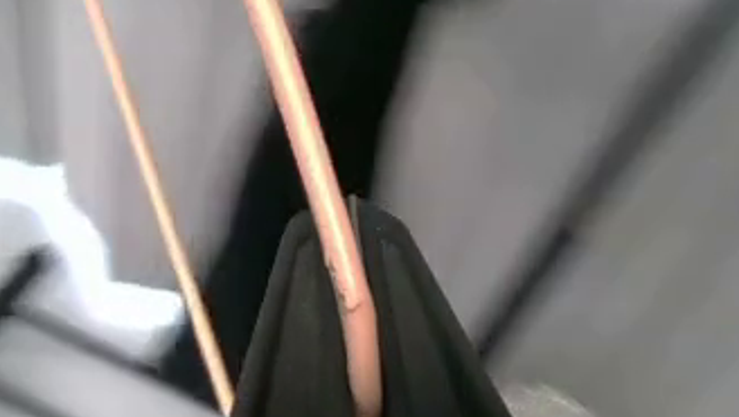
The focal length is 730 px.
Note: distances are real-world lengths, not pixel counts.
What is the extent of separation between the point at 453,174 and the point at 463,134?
0.059 meters

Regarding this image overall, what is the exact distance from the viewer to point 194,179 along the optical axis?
107.7 cm

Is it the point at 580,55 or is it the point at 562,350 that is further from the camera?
the point at 562,350

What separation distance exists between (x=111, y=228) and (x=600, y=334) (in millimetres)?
781

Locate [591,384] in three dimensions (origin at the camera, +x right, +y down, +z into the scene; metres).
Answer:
(0.305, 0.244, 1.041)

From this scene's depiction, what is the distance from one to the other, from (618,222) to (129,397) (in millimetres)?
784

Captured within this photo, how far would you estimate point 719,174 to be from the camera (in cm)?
80.0

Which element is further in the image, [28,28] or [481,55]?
[28,28]

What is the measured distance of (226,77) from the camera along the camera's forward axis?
95.1 centimetres

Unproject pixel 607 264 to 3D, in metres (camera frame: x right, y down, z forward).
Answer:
(0.284, 0.069, 0.916)

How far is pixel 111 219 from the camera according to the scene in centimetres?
118.5

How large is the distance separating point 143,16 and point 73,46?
16.2 cm

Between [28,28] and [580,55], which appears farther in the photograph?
[28,28]

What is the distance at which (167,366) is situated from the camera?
118.7cm

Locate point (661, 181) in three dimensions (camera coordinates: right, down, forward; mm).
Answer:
(310, -28, 825)

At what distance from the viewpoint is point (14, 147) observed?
4.173 ft

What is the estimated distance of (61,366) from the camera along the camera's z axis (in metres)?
1.144

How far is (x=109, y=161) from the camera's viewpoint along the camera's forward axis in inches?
43.95

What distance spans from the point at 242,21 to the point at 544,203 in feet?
1.388

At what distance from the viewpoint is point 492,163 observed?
0.885 m

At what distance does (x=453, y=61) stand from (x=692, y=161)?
0.268m
